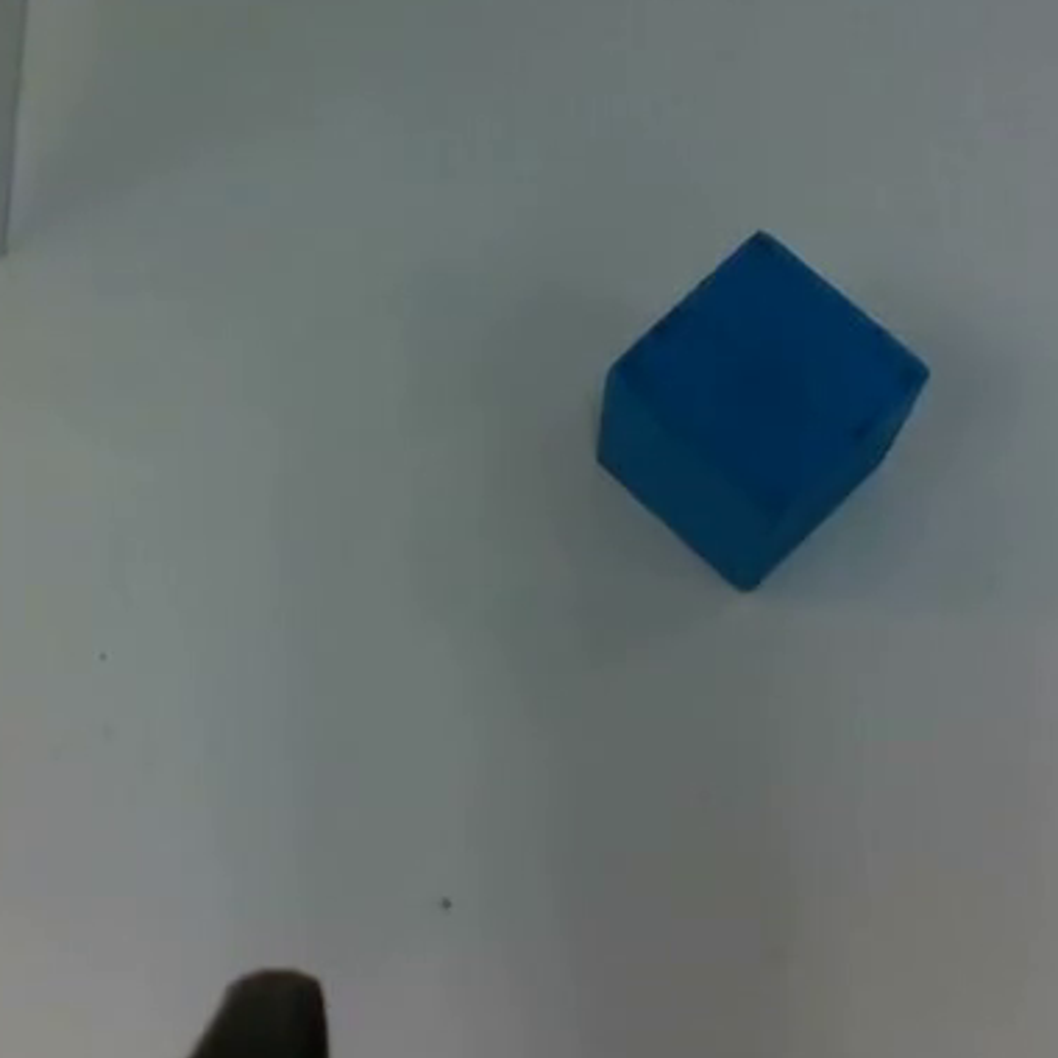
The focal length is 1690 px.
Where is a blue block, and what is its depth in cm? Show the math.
Position in the image: (767, 396)
Edge pixels: (655, 511), (851, 302)
Size in the image = √((851 − 655)² + (511 − 302)²) = 287 px
True size ≈ 6.3 cm
Distance from the camera = focal length × true size / size in the image = 1690 × 6.3 / 287 = 37.1 cm
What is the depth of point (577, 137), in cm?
43.3
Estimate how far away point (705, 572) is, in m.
0.395
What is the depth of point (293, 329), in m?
0.420
